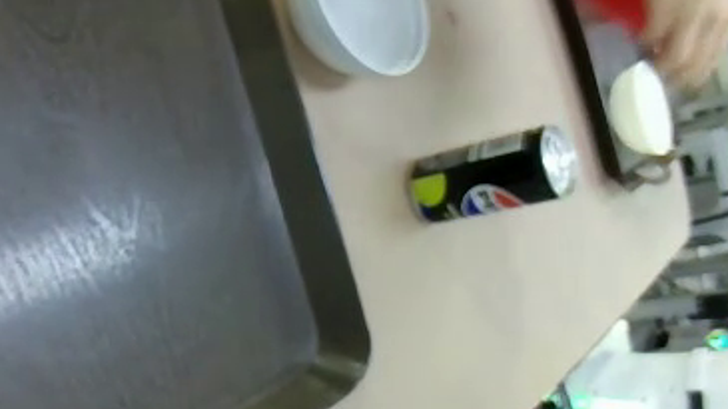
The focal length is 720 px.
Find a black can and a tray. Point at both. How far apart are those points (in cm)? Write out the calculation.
Black can: at (517, 170), depth ≈ 45.8 cm
Tray: at (70, 234), depth ≈ 33.3 cm
Difference across the image ≈ 25.5 cm
Depth difference = 45.8 - 33.3 = 12.5 cm
Distance = sqrt(difference across the image^2 + depth difference^2) = sqrt(25.5^2 + 12.5^2) = 28.4 cm
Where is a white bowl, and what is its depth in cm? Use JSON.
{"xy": [358, 6], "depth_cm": 50.1}
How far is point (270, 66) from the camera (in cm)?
41.7
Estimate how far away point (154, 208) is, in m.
0.37
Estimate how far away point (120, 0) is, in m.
0.37
